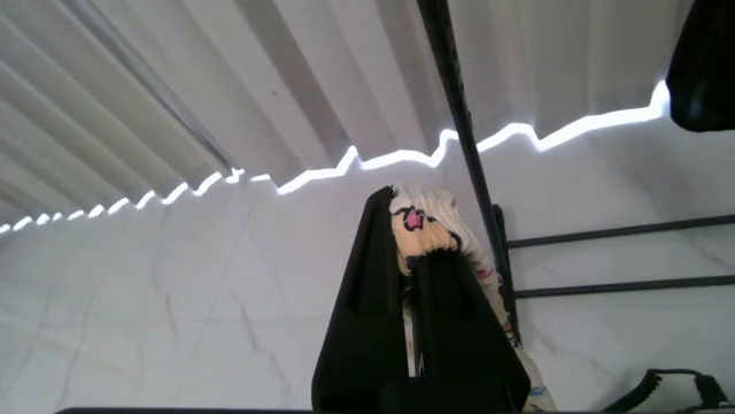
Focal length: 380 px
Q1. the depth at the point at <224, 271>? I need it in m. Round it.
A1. 1.27

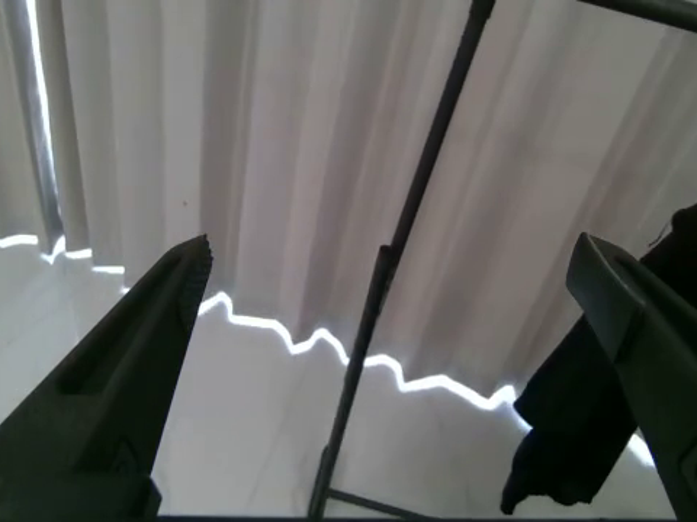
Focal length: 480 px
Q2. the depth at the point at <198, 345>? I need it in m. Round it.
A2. 1.36

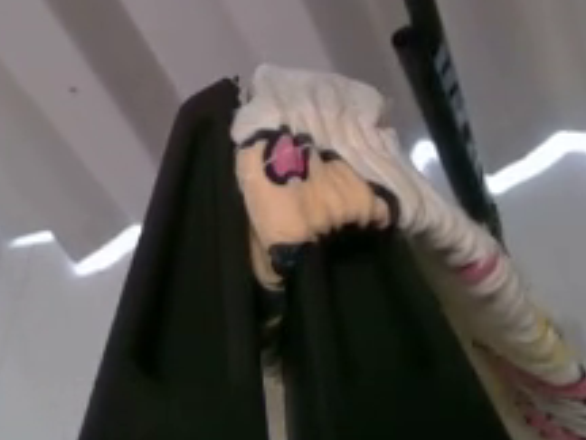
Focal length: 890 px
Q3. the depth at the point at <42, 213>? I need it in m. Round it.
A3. 1.56

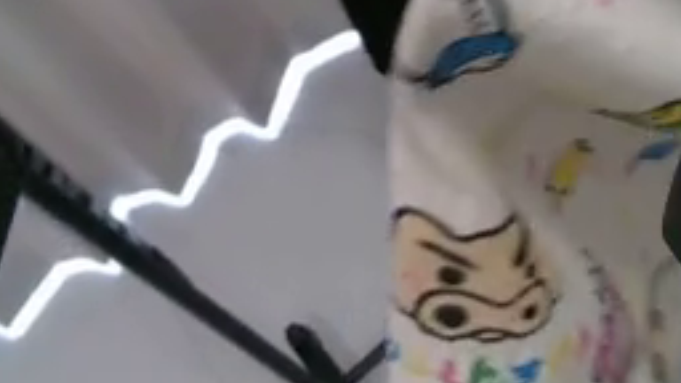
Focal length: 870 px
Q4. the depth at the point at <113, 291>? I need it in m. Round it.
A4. 1.40

